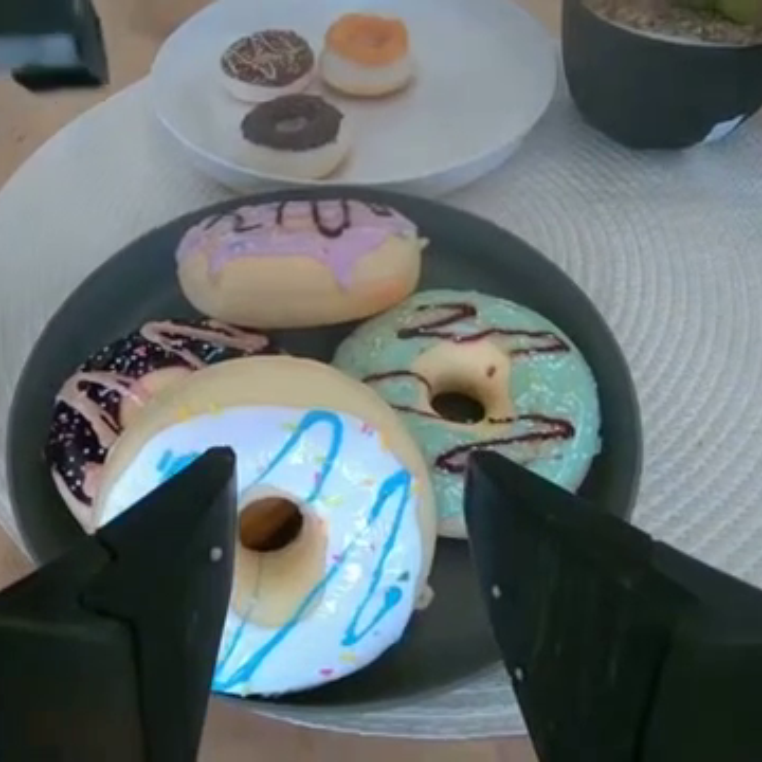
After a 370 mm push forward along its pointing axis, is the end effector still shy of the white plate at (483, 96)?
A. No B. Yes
A
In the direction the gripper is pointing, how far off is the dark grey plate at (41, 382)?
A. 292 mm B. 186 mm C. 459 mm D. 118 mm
D
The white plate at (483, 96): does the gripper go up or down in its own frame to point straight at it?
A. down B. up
B
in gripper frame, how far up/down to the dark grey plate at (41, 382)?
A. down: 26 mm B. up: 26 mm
A
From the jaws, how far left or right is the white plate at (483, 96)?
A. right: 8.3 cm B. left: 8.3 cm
A
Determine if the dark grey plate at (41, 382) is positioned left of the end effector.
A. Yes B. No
A
